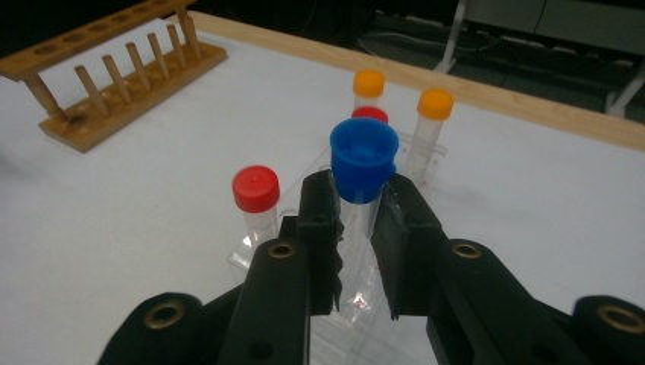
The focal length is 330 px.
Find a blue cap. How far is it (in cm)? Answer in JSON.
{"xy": [364, 140], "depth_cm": 7.1}
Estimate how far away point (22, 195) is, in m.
0.309
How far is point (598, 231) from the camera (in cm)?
28.0
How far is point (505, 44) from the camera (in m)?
1.884
